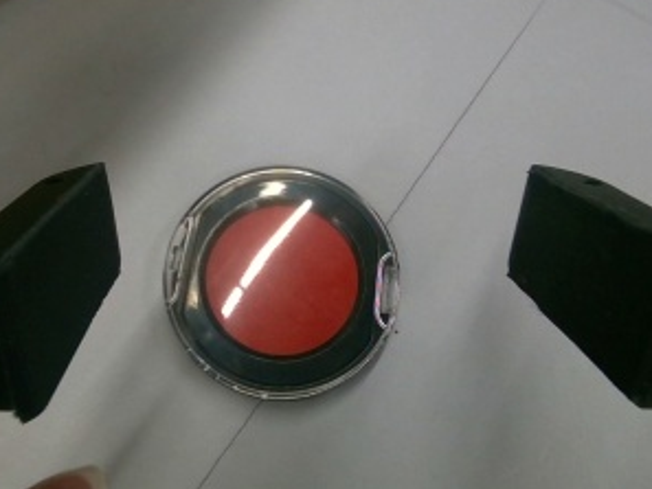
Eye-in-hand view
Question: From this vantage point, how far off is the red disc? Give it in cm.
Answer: 12.7

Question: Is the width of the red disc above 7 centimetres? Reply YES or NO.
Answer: NO

